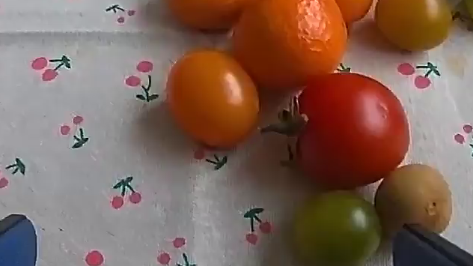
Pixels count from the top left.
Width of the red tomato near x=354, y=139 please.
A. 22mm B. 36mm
B
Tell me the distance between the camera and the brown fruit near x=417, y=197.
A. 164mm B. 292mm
A
